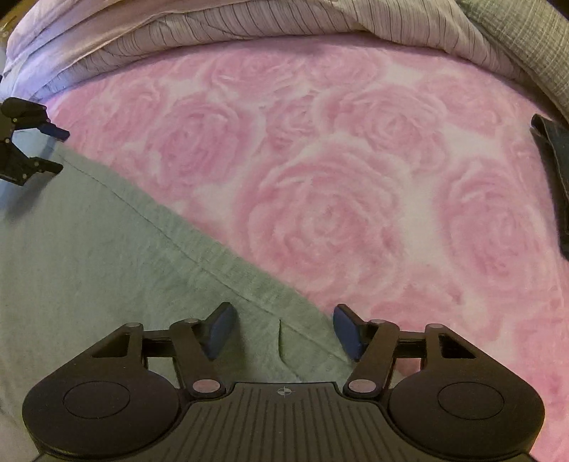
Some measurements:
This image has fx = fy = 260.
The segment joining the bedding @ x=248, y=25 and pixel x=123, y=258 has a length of 34.7 cm.
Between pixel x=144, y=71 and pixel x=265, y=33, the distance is 20.1 cm.
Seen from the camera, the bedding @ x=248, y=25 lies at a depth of 27.7 cm.
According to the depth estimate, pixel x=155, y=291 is 16.4 cm from the camera.
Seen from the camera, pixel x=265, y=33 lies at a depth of 29.1 cm.
